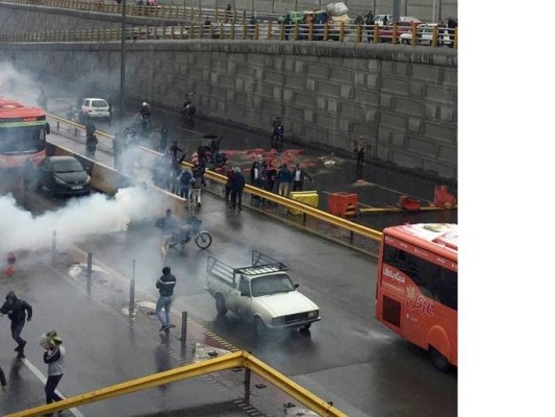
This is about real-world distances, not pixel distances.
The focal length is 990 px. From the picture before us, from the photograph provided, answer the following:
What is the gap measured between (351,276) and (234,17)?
107 feet

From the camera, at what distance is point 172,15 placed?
64.1 m

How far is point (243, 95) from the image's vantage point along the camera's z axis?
161 feet

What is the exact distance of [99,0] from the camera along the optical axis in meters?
76.7

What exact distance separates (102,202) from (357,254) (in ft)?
25.9

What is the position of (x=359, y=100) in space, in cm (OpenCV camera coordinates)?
(337, -442, 4074)

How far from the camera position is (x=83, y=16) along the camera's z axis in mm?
74781

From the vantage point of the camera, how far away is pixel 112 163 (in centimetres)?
3792

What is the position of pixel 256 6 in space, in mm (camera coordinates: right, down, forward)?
(-1277, -12346, 60708)

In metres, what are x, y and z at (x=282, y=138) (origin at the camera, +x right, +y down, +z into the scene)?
(0.24, -3.19, 45.06)

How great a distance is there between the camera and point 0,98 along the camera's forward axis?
37048 mm

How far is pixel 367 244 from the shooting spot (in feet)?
87.6

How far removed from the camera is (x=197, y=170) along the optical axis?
30.2m

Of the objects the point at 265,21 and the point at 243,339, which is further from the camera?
the point at 265,21

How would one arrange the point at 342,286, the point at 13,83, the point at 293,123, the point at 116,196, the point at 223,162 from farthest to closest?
the point at 13,83, the point at 293,123, the point at 223,162, the point at 116,196, the point at 342,286

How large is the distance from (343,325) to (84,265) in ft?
23.4

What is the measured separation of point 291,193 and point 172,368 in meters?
14.1

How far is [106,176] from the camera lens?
106ft

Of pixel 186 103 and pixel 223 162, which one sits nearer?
pixel 223 162

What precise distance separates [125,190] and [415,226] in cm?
1309

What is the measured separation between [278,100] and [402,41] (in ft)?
29.4

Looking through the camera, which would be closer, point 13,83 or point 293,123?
point 293,123

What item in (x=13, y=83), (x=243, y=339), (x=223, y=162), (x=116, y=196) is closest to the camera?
(x=243, y=339)
